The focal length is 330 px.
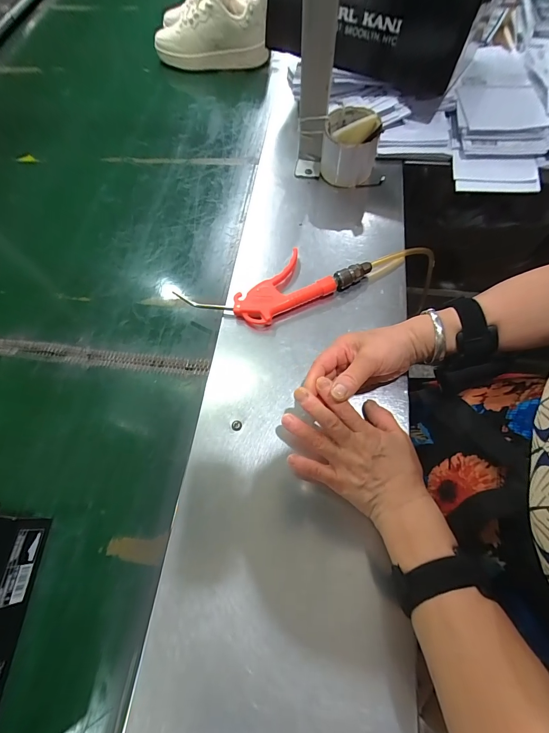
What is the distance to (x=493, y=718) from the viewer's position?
181 millimetres

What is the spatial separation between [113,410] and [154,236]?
11.56 inches

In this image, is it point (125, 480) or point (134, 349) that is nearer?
point (125, 480)

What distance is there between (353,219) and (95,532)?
1.870ft

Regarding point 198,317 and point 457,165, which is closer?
point 198,317

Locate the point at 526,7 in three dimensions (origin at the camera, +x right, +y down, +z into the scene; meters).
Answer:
(0.535, -0.762, 0.697)

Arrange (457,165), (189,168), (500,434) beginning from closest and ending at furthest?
1. (500,434)
2. (457,165)
3. (189,168)

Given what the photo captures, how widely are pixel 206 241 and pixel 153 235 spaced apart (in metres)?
0.092

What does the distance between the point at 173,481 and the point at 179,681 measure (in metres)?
0.171

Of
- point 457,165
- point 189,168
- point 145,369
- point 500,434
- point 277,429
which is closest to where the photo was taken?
point 500,434

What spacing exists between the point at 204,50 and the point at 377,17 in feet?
1.338

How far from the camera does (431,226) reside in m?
0.769

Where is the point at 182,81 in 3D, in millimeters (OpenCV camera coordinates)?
(-207, -643, 730)

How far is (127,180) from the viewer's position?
1.888 feet

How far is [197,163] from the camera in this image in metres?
0.588

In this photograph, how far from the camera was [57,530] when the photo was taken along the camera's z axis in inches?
14.08

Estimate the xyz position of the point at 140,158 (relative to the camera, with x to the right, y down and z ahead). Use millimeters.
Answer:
(-251, -391, 608)

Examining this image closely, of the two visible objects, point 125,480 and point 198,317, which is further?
point 198,317

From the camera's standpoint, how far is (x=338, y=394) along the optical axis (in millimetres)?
315

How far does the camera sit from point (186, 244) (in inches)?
20.26

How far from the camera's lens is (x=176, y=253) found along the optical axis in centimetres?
50.8

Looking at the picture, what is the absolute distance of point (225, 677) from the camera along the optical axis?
289 millimetres

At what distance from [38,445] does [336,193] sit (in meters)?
0.556
